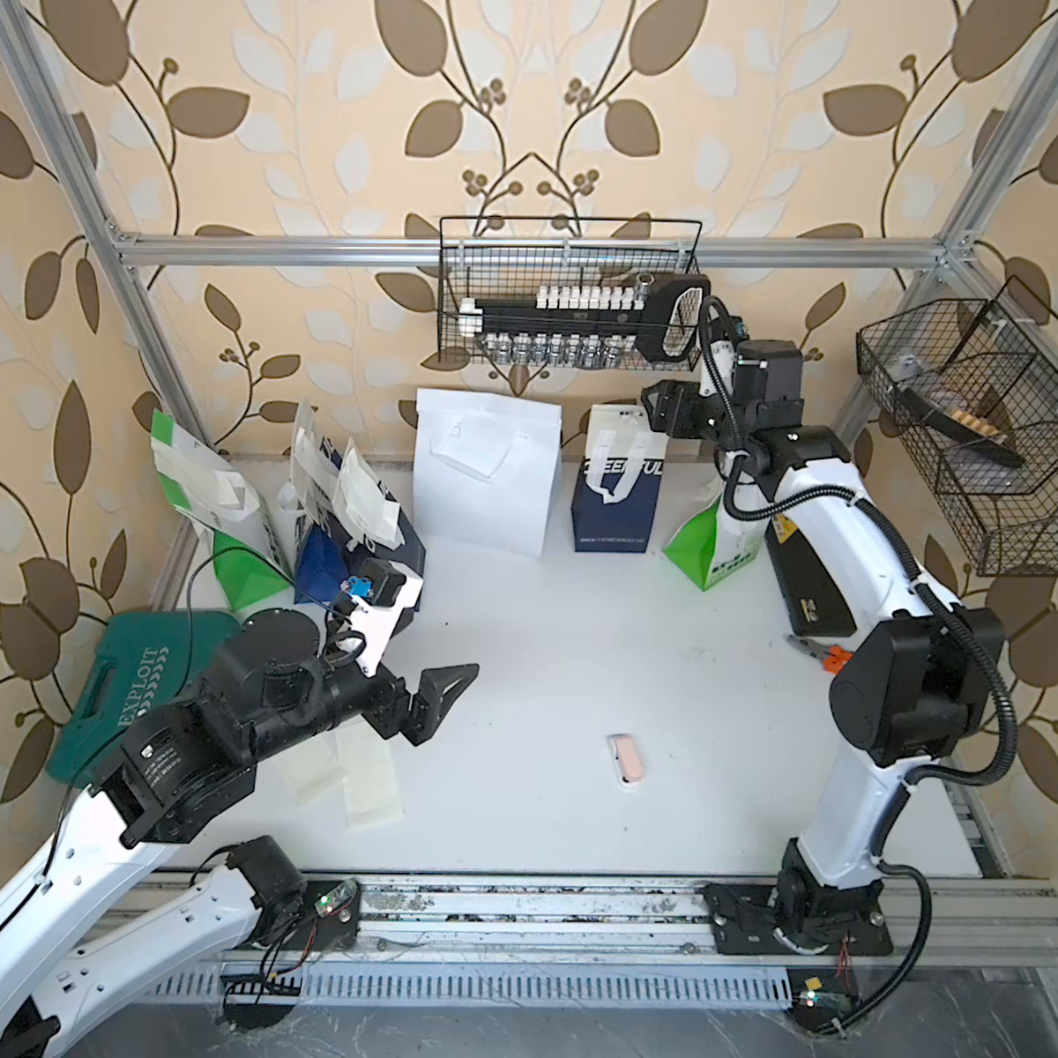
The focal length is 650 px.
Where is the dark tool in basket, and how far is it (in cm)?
(957, 427), 75.0 cm
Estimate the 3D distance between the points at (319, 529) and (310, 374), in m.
0.361
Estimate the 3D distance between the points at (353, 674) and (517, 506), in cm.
52.9
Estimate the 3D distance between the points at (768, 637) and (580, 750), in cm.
34.6
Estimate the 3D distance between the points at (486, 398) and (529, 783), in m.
0.556
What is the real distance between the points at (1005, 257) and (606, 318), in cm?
53.0
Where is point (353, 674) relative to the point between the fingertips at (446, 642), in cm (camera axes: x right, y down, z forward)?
-7.2, 1.0, -9.2
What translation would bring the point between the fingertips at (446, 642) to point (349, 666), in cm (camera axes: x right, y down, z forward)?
-7.6, 0.4, -9.1
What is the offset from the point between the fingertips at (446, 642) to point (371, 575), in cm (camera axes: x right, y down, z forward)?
-5.5, -7.4, -11.0
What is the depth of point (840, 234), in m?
0.921
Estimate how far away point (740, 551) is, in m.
1.014
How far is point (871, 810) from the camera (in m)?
0.574
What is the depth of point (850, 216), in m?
0.915
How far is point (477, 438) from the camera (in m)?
1.012
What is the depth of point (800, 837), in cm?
66.9
